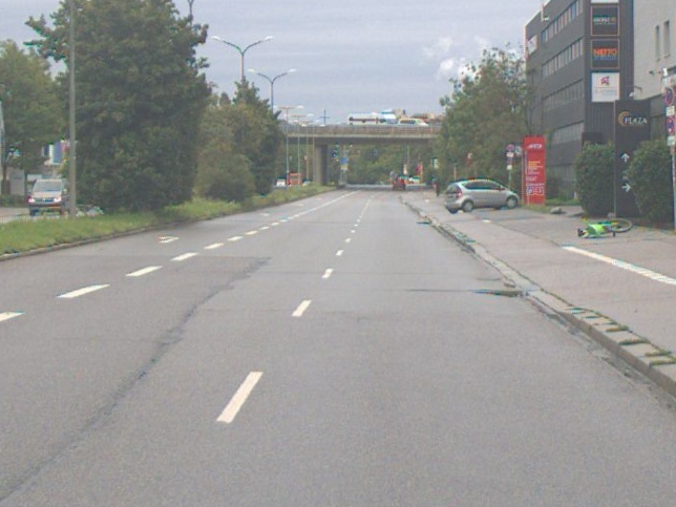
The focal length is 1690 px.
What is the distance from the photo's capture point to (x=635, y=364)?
586 inches

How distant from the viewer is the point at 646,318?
17573 mm

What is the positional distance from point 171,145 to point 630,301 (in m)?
37.4

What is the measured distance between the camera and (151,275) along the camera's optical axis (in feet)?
93.9

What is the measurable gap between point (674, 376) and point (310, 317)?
7.11 meters

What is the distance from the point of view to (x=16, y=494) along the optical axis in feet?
27.5

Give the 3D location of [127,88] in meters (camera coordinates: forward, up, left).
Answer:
(56.85, 5.29, 7.05)

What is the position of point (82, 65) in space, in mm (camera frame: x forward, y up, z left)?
(56649, 5999, 8528)

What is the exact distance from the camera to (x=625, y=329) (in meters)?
16.7

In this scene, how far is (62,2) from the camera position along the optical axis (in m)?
58.0

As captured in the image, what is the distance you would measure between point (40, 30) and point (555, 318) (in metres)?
40.4

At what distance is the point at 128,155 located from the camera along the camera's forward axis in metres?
55.6

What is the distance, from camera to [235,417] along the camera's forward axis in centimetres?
1130

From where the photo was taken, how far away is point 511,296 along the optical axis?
78.7 feet

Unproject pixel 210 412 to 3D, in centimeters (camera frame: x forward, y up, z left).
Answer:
(1158, -102, 86)
